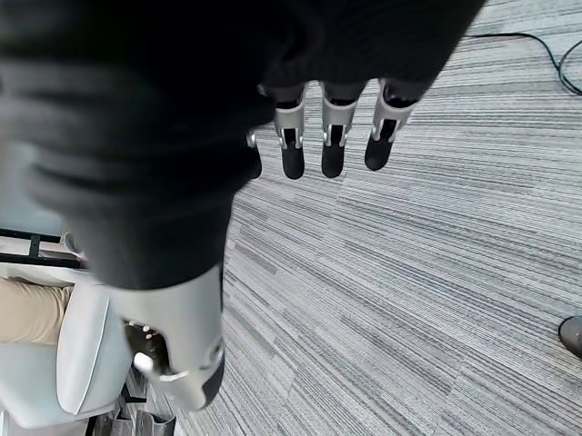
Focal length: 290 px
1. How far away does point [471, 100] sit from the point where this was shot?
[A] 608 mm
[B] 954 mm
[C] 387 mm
A
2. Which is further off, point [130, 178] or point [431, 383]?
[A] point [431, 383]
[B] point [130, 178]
A
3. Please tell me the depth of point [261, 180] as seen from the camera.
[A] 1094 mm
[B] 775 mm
A
